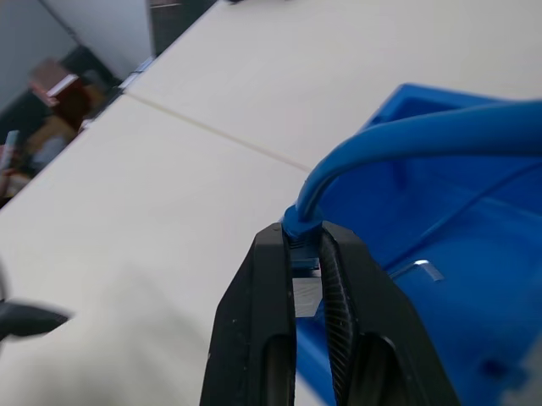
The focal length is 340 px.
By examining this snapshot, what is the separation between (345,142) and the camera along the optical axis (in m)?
0.067

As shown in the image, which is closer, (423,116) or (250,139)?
(423,116)

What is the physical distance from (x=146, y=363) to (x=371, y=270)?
26.1cm

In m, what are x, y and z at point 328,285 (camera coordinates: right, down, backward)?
(0.014, 0.019, -0.078)

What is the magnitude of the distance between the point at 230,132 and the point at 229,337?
37.0 cm

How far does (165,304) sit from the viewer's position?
295mm

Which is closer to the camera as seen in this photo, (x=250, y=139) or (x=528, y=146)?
(x=528, y=146)

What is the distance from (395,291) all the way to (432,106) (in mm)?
159

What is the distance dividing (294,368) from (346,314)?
14mm

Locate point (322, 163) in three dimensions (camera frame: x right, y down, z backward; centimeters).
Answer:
(1.2, -0.8, -7.0)

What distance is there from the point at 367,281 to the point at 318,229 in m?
0.024

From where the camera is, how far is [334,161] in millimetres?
67

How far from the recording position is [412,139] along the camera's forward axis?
0.058m

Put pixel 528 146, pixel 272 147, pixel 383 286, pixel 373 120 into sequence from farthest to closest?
pixel 272 147, pixel 373 120, pixel 383 286, pixel 528 146

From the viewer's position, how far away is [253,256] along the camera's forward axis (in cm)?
7.6

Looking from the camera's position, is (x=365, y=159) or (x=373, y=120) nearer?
(x=365, y=159)

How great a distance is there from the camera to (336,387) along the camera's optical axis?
70 millimetres

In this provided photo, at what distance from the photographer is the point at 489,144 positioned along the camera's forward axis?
4.9 cm

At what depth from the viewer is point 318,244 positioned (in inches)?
3.64

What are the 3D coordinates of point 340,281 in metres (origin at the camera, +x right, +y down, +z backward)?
(0.015, 0.016, -0.070)

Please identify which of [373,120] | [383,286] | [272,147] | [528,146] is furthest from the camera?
[272,147]

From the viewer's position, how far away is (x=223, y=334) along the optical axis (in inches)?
2.43
